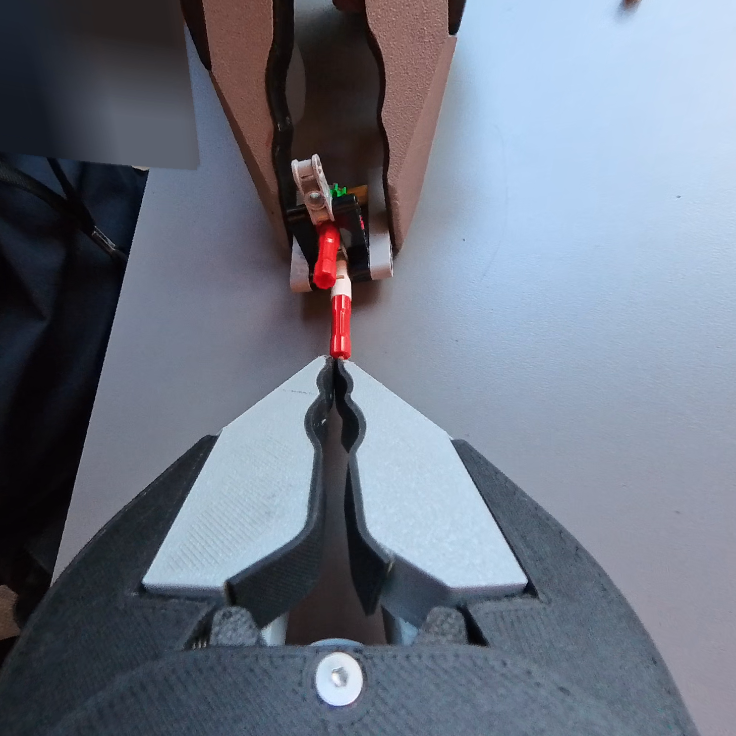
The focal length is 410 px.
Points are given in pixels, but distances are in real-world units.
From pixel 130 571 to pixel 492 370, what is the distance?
123 mm

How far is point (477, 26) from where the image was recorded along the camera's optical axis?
19.8 centimetres

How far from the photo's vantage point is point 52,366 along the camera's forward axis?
0.721 ft

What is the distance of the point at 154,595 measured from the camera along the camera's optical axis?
0.191 feet

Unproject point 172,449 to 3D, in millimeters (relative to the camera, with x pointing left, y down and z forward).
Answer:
(85, 36, 165)

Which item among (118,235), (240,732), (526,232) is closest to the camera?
(240,732)

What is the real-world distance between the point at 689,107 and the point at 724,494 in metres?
0.135

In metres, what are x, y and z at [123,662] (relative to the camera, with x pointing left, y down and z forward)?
(0.033, 0.040, 0.049)

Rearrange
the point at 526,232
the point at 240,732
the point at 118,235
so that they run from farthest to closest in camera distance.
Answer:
1. the point at 118,235
2. the point at 526,232
3. the point at 240,732

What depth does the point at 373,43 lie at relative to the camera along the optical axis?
139mm

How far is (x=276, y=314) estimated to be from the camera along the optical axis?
175 millimetres

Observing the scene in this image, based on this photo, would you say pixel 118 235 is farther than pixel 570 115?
Yes

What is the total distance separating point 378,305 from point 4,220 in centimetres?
19.0

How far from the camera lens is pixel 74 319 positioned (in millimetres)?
227

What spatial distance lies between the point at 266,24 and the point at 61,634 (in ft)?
0.551

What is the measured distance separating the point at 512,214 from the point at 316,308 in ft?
0.273

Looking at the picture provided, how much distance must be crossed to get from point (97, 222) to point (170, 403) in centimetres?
15.1

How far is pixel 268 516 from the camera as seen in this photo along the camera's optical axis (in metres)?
0.072

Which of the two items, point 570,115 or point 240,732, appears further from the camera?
point 570,115

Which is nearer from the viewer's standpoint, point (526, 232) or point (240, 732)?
point (240, 732)

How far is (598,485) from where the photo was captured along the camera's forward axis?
0.128m

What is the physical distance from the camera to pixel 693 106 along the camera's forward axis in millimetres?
162

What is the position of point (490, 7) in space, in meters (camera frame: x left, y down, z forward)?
(-0.052, -0.158, 0.200)
